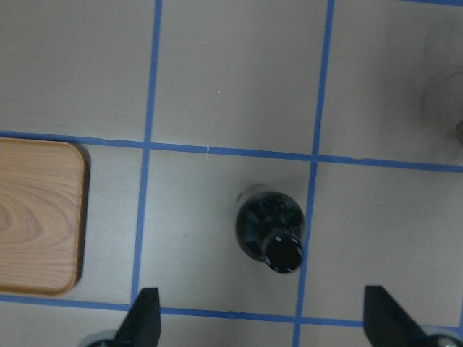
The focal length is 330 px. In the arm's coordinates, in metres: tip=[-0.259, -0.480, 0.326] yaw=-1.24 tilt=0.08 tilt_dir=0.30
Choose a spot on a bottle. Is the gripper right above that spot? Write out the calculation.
Bottle: at (270, 223)
Spot straight below the gripper: (246, 230)
Error right in the image ≈ 0.022 m
Error up in the image ≈ 0.008 m
Image right, in the arm's axes = (cos(yaw), sin(yaw)) = (cos(-1.24), sin(-1.24)) = (0.325, -0.946)
Image up, in the arm's axes = (-sin(yaw), cos(yaw)) = (0.946, 0.325)
Move = error right × image right + error up × image up = 0.022 × (0.325, -0.946) + 0.008 × (0.946, 0.325) = (0.015, -0.018) m
New position = tip + move = (-0.259, -0.480) + (0.015, -0.018) = (-0.244, -0.498) m
Length of the move = √(0.015² + (-0.018)²) = 0.023 m
Lined up (within 0.02 m)? 0.023 ≥ 0.02, so no
